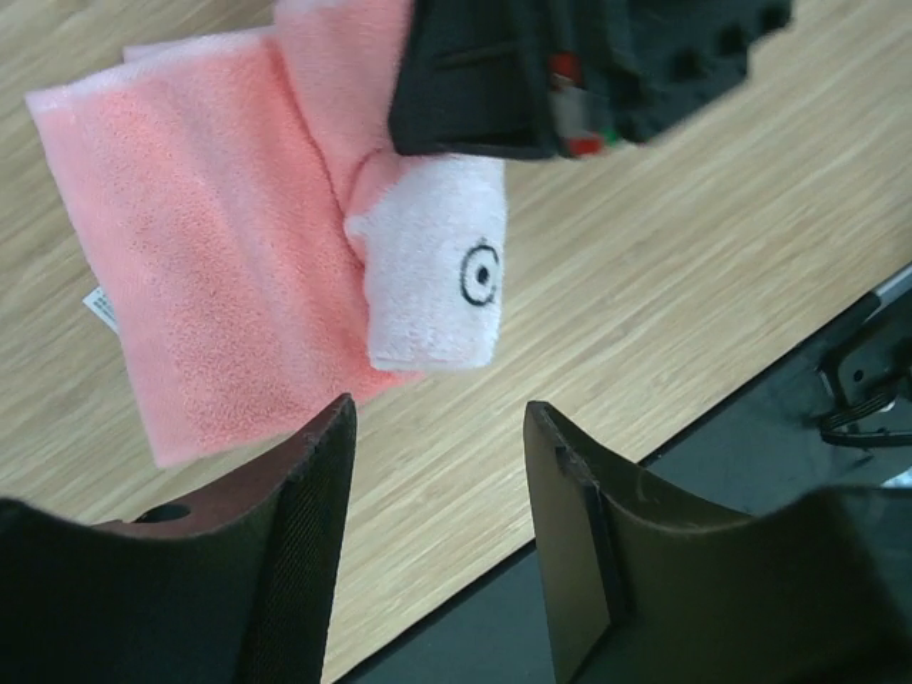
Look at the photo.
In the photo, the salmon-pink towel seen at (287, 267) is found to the left of the gripper.
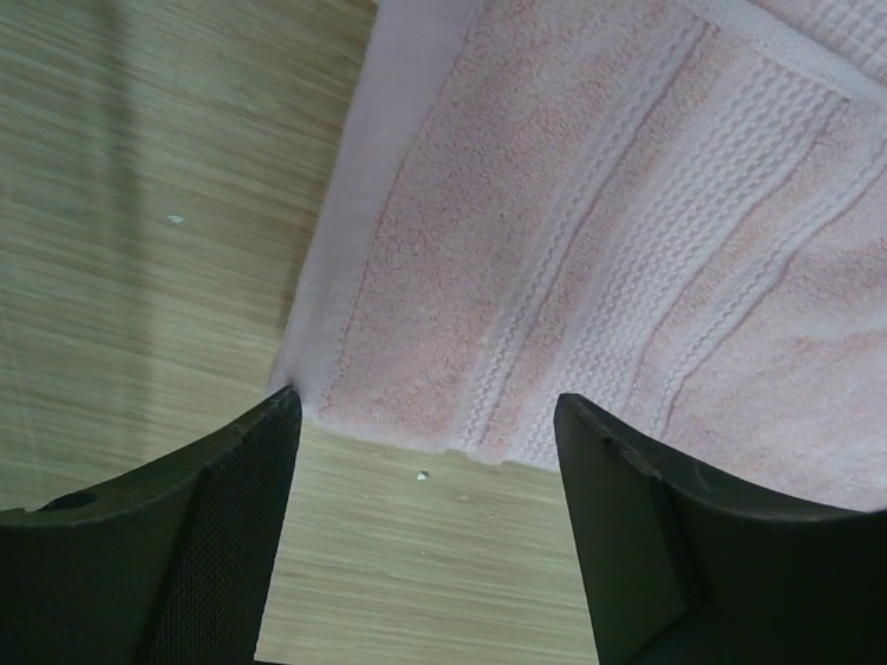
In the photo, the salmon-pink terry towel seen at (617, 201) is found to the right of the gripper.
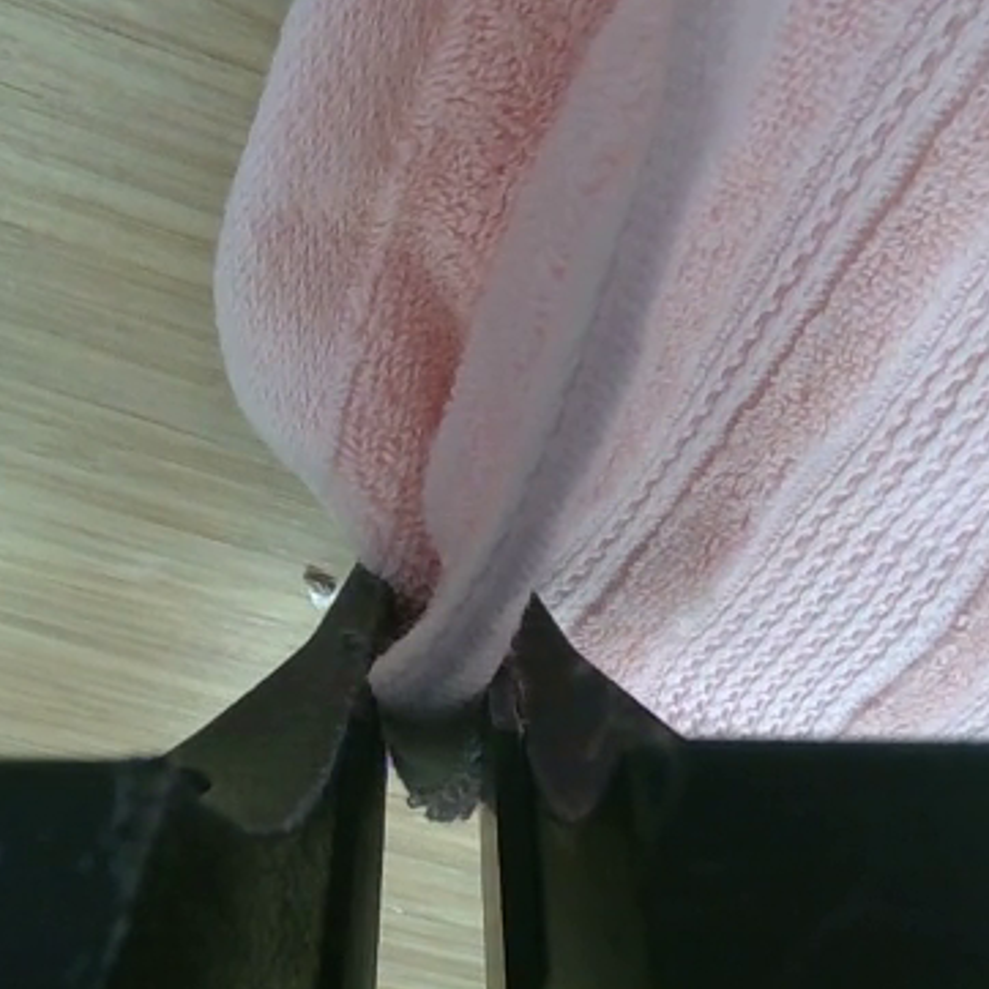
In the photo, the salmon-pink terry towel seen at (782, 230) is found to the right of the gripper.
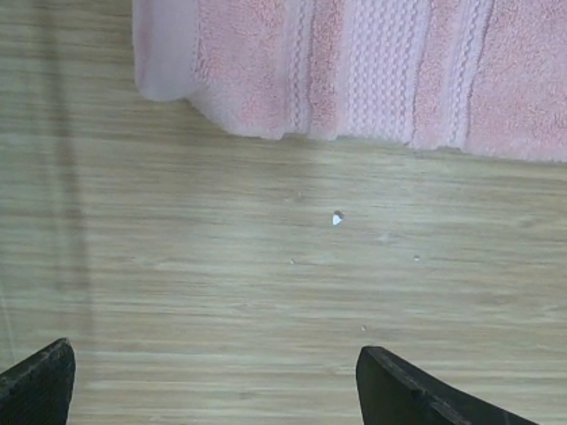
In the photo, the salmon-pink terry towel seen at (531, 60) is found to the right of the gripper.
